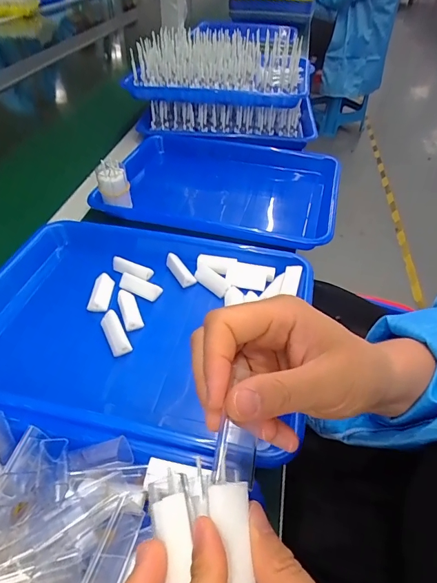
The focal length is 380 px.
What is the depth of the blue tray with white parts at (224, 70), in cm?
73.0
